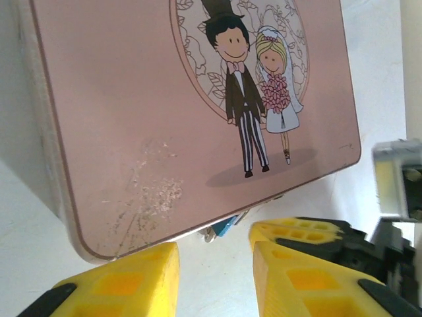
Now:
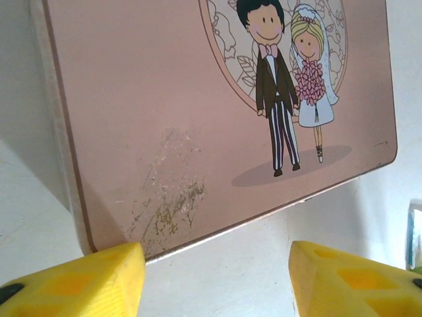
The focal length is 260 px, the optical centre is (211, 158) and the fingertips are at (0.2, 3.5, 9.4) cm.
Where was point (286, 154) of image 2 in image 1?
[256, 157]
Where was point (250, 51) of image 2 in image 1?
[219, 68]
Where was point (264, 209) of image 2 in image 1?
[236, 207]
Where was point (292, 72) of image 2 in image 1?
[258, 85]
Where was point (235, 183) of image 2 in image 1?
[209, 184]
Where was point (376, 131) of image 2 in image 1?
[340, 135]
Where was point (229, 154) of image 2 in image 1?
[203, 158]
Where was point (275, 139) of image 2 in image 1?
[245, 144]
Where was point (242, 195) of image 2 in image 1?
[216, 194]
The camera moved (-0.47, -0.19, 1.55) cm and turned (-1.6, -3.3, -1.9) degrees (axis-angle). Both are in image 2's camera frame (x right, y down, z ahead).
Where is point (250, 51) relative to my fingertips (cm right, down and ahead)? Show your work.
Same point in image 1: (219, 68)
Lens distortion: small
Corrected for the turn = (219, 68) rotated by (1.6, 3.3, 1.9) degrees = (237, 60)
Shift in x = 237 - 250 = -13 px
Pixels from centre = 237 - 211 = 26 px
Depth = (focal length × move right - pixels from centre × move ahead) / shift = (260 × (-0.47) - 26 × 1.55) / (-13) = (-122.2 - 40.3) / (-13) = -162.5 / (-13) = 12.5 cm
Right of the camera = (x - centre x) × depth / focal length = (250 - 211) × 12.5 / 260 = 1.9 cm
Down from the camera = (y - centre y) × depth / focal length = (51 - 158) × 12.5 / 260 = -5.1 cm
Offset = (right, down, depth) - fingertips = (1.9, -5.1, 12.5) - (0.2, 3.5, 9.4) = (1.7, -8.6, 3.1) cm
Between the fingers? no
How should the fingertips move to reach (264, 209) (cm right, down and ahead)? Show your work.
Same point in image 1: (236, 207)
Lens distortion: small
Corrected for the turn = (236, 207) rotated by (1.6, 3.3, 1.9) degrees = (250, 201)
Shift in x = 250 - 264 = -14 px
Pixels from centre = 250 - 211 = 39 px
Depth = (focal length × move right - pixels from centre × move ahead) / shift = (260 × (-0.47) - 39 × 1.55) / (-14) = (-122.2 - 60.45) / (-14) = -182.65 / (-14) = 13.0 cm
Right of the camera = (x - centre x) × depth / focal length = (264 - 211) × 13.0 / 260 = 2.6 cm
Down from the camera = (y - centre y) × depth / focal length = (209 - 158) × 13.0 / 260 = 2.5 cm
Offset = (right, down, depth) - fingertips = (2.6, 2.5, 13.0) - (0.2, 3.5, 9.4) = (2.4, -1.0, 3.6) cm
Between the fingers? no
